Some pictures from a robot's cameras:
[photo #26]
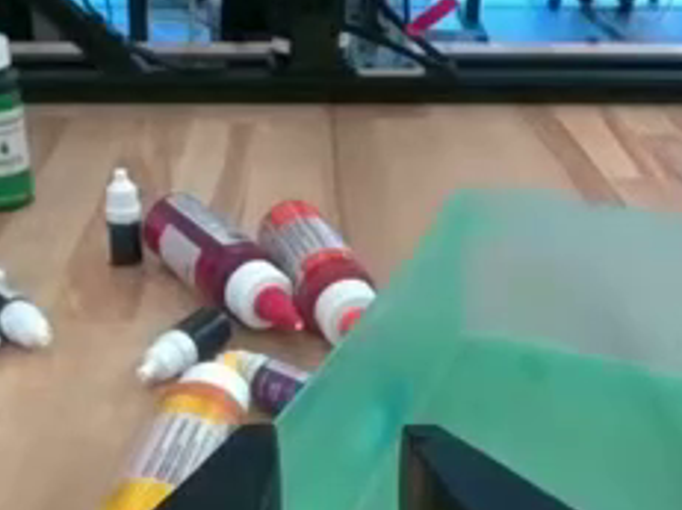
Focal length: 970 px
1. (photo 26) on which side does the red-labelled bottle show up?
left
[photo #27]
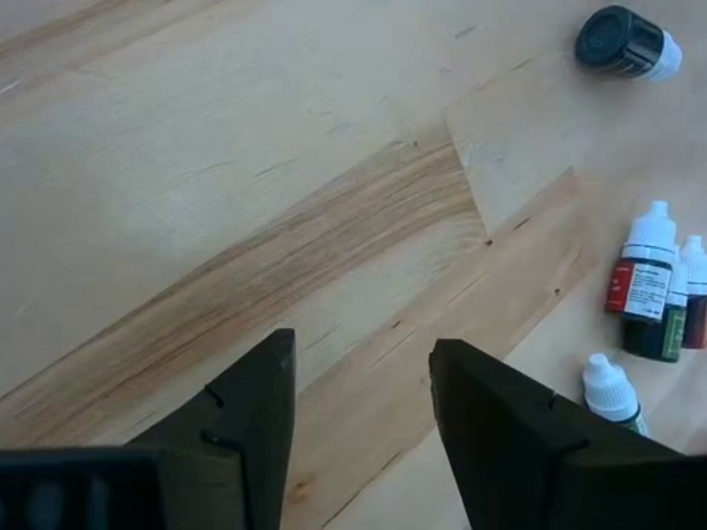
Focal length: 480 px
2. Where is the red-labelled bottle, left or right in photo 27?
right
